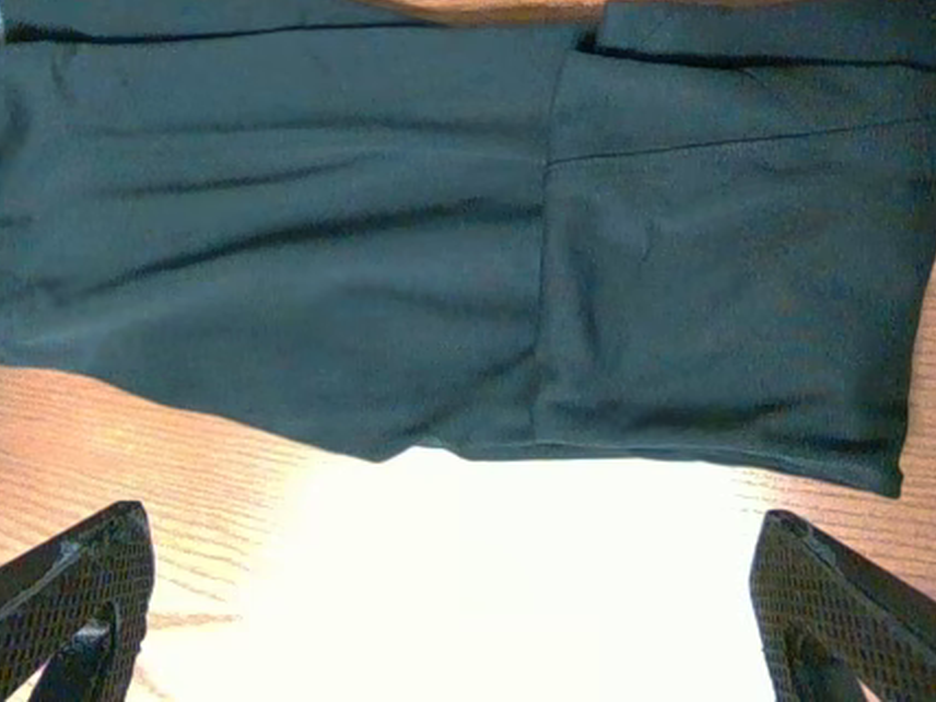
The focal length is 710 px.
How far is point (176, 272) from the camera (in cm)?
33.8
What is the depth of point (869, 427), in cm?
24.7
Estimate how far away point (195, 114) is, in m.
0.336
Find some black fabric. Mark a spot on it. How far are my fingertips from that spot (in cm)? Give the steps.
Where the fingertips would meet: at (451, 565), depth ≈ 9.5 cm
Black fabric: at (388, 232), depth ≈ 30.3 cm
Ahead = object depth − fingertip depth = 30.3 − 9.5 = 20.8 cm
Right of the fingertips ≈ -2.7 cm
Down from the fingertips ≈ -6.6 cm
Distance = √(ahead² + right² + down²) = √(20.8² + (-2.7)² + (-6.6)²) = 22.0 cm
